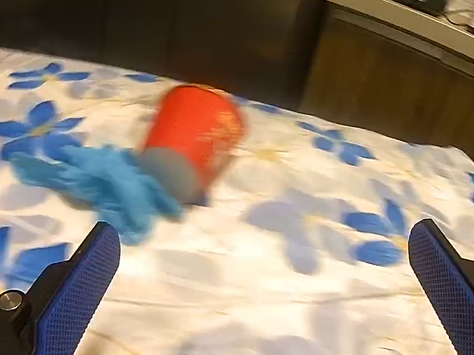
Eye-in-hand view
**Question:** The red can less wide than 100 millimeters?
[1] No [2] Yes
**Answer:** 2

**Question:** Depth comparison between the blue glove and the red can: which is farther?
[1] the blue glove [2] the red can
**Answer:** 2

